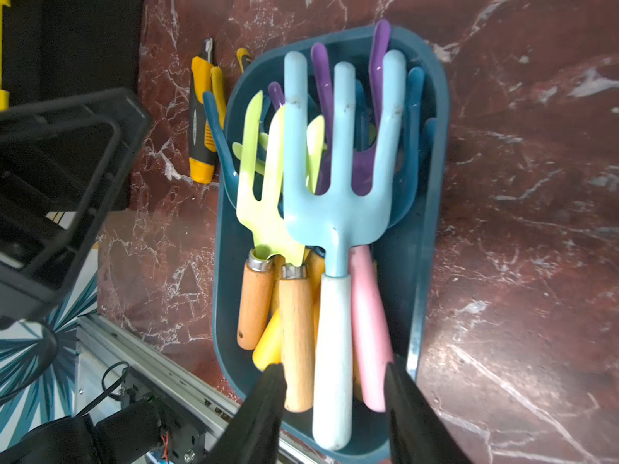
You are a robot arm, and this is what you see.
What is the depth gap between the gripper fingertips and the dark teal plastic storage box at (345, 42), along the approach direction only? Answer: Looks like 12.2 centimeters.
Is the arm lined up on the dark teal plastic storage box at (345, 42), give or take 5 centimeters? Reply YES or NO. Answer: NO
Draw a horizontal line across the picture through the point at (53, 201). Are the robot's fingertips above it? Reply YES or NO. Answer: NO.
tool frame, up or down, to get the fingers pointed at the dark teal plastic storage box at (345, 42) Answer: Move the gripper up.
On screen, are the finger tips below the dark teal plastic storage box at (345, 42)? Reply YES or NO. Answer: YES.
